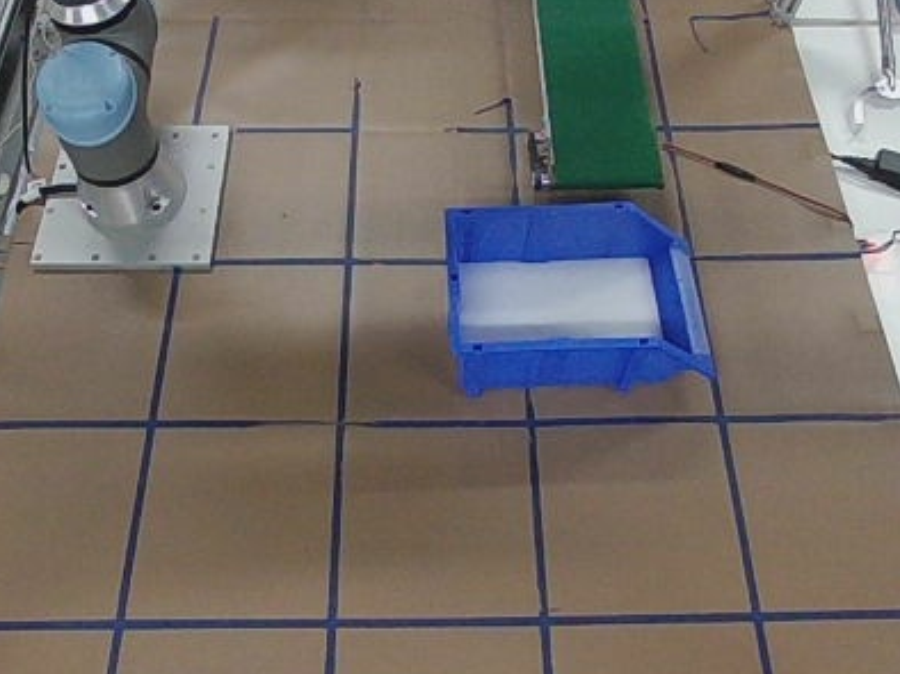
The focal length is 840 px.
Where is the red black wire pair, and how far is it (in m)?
(729, 170), 1.256 m
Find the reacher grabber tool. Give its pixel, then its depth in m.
(887, 85), 1.424 m
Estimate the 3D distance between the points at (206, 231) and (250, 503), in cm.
39.9
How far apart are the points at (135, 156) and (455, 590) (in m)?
0.678
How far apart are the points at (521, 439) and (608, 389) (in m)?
0.132
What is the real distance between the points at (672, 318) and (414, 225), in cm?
38.2
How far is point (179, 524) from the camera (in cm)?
100.3
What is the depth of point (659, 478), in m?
1.025
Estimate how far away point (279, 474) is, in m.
1.031
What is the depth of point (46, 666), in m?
0.928
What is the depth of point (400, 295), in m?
1.153
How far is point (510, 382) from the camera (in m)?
1.079
